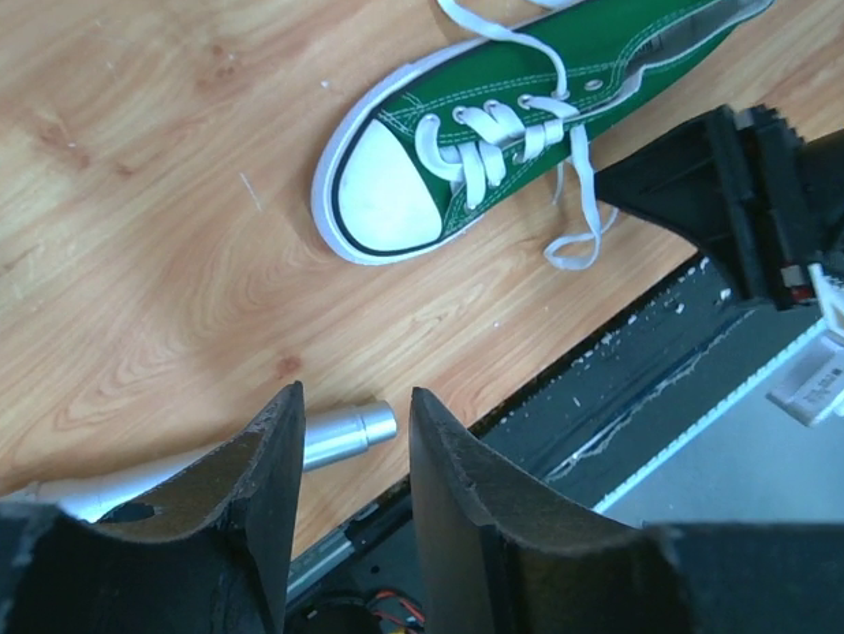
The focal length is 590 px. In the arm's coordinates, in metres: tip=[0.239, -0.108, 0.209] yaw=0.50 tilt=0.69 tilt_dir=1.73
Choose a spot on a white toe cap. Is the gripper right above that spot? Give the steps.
White toe cap: at (388, 211)
Going straight down, the gripper lands at: (261, 273)
Error right in the picture ≈ 0.061 m
Error up in the picture ≈ 0.037 m
Picture right, in the arm's axes = (cos(yaw), sin(yaw)) = (cos(0.50), sin(0.50)) = (0.878, 0.479)
Picture up, in the arm's axes = (-sin(yaw), cos(yaw)) = (-0.479, 0.878)
Move = error right × picture right + error up × picture up = 0.061 × (0.878, 0.479) + 0.037 × (-0.479, 0.878) = (0.036, 0.062) m
Target = tip + move = (0.239, -0.108) + (0.036, 0.062) = (0.275, -0.046) m
Distance to move = √(0.036² + 0.062²) = 0.072 m
Lined up (within 0.02 m)? 0.072 ≥ 0.02, so no
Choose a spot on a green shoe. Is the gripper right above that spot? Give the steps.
Green shoe: at (493, 109)
Going straight down, the gripper lands at: (261, 273)
Error right in the picture ≈ 0.115 m
Error up in the picture ≈ 0.089 m
Picture right, in the arm's axes = (cos(yaw), sin(yaw)) = (cos(0.50), sin(0.50)) = (0.878, 0.479)
Picture up, in the arm's axes = (-sin(yaw), cos(yaw)) = (-0.479, 0.878)
Move = error right × picture right + error up × picture up = 0.115 × (0.878, 0.479) + 0.089 × (-0.479, 0.878) = (0.058, 0.133) m
Target = tip + move = (0.239, -0.108) + (0.058, 0.133) = (0.297, 0.025) m
Distance to move = √(0.058² + 0.133²) = 0.145 m
Lined up (within 0.02 m)? 0.145 ≥ 0.02, so no
